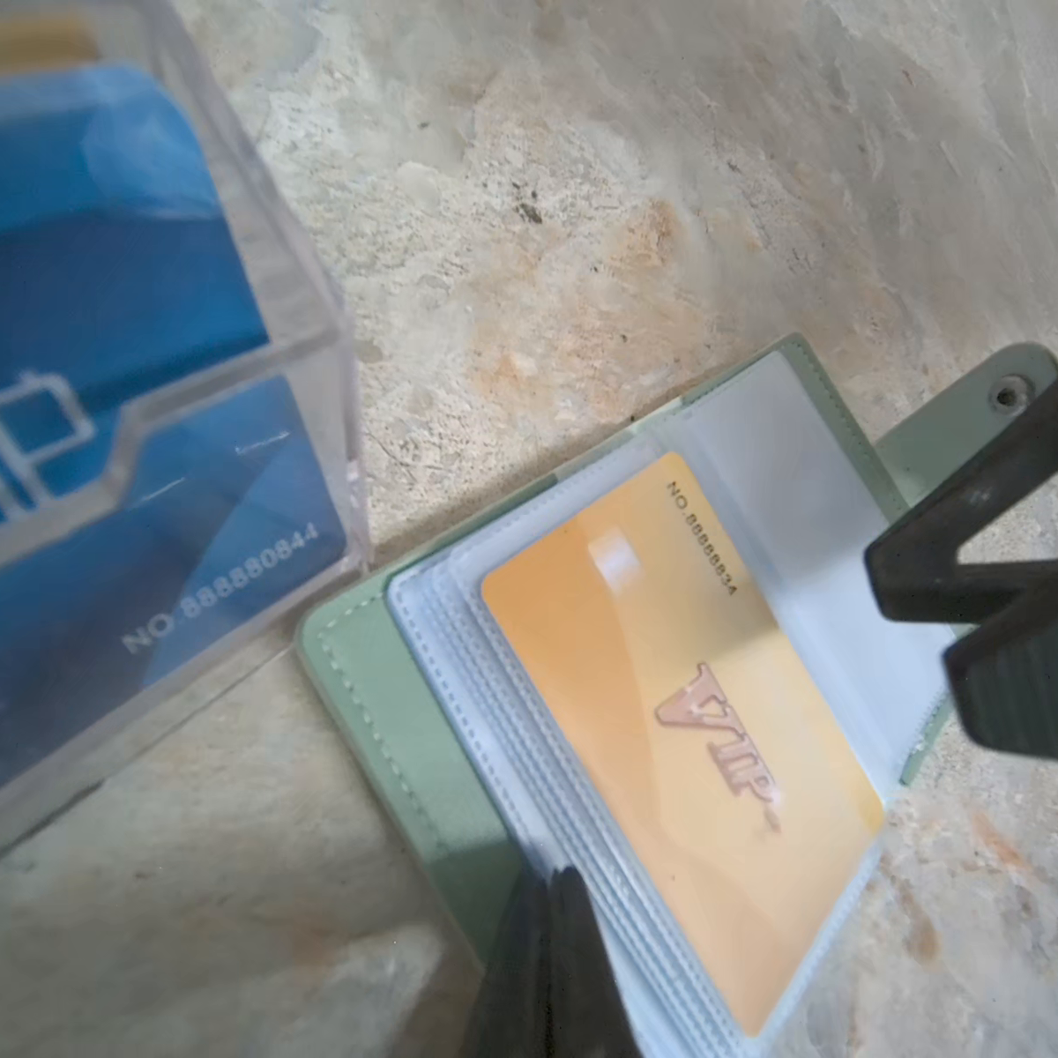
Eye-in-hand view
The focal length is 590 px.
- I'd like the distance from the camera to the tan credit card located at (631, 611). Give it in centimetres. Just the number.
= 10.9
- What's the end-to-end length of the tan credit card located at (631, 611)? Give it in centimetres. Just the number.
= 8.5
